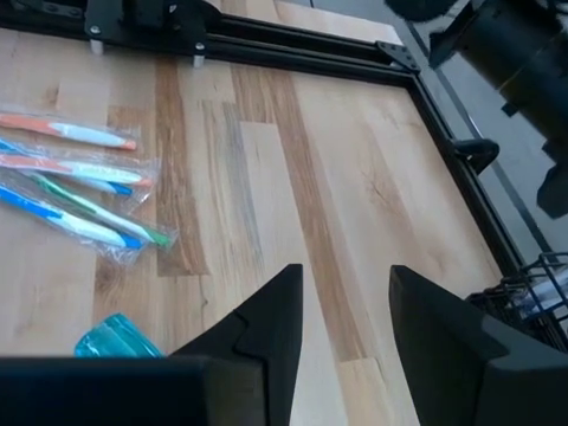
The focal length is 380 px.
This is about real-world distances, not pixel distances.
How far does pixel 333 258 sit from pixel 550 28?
0.240 metres

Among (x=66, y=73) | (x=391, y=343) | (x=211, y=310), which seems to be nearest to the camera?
(x=211, y=310)

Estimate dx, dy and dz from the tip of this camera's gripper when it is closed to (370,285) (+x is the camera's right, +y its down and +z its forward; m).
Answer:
(0.064, 0.049, 0.249)

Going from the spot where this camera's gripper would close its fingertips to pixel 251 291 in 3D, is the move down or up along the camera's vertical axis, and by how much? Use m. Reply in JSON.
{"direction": "down", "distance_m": 0.046}

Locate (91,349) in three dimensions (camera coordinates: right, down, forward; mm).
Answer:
(-122, 87, 253)

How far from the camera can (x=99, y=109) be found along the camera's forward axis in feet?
1.270

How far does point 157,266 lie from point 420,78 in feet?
1.525

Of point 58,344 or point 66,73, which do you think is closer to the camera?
point 58,344

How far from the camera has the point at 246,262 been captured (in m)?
0.336

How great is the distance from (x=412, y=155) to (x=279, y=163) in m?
0.186

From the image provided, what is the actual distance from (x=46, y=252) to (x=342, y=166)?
29.2cm

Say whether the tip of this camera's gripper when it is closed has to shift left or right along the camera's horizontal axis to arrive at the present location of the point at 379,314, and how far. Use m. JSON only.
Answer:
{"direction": "right", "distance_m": 0.068}

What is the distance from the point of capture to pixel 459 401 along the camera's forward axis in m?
0.064

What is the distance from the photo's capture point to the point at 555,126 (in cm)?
24.6

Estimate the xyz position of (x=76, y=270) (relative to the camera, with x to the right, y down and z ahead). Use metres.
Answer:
(-0.153, 0.042, 0.294)

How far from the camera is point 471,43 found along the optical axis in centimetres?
25.6

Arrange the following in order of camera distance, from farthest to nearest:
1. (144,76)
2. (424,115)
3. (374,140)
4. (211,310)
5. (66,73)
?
(424,115) > (374,140) > (144,76) > (66,73) > (211,310)

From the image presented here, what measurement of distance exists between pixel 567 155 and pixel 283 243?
23.0 centimetres

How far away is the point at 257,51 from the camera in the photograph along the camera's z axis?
0.489 metres

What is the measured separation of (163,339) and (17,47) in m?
0.334

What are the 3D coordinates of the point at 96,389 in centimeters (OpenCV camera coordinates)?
(-1.8, 1.7, 3.7)

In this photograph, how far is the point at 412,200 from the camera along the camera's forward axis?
438 millimetres

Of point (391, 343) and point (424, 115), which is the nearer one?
point (391, 343)

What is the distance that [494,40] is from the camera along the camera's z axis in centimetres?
24.6

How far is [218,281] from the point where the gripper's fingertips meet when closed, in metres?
0.226

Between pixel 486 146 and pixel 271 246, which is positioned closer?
pixel 271 246

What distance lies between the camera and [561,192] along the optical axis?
0.220 meters
